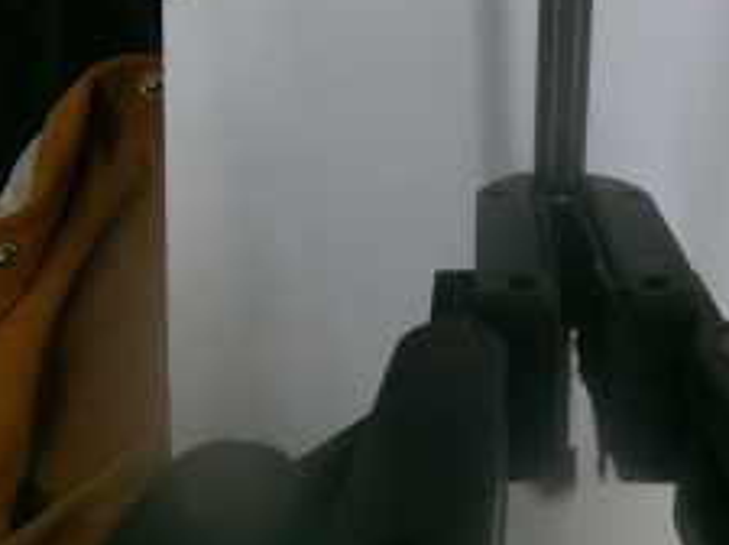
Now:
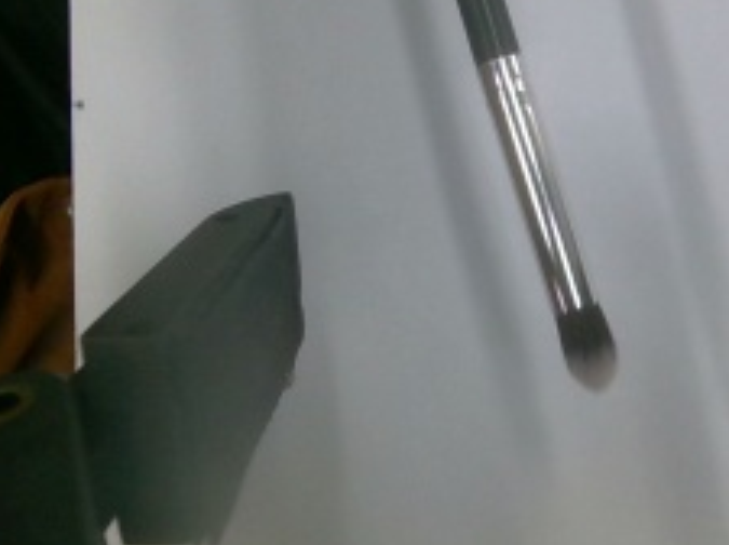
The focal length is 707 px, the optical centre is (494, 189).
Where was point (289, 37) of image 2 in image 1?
out of view
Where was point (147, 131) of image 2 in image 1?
[240, 23]
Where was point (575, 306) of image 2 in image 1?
moved
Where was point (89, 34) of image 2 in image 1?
out of view
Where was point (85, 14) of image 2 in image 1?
out of view
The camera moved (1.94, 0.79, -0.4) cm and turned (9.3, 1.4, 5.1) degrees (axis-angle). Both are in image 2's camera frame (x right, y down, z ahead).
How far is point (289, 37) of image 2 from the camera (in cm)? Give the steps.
In image 1: out of view, so can't triangulate
Depth by eye: about 17.5 cm
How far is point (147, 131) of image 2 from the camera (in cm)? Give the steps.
In image 1: (240, 23)
Lens distortion: small
Without the rotation = (240, 23) rotated by (-9.3, -1.4, -5.1) degrees = (218, 163)
Disparity in x = 218 - 147 = 71 px
Pixels from centre = 218 - 494 = -276 px
Depth = (focal length * move right - pixels from centre * move ahead) / disparity = (707 * 1.94 - (-276) * (-0.4)) / 71 = (1371.58 - 110.4) / 71 = 1261.18 / 71 = 17.8 cm
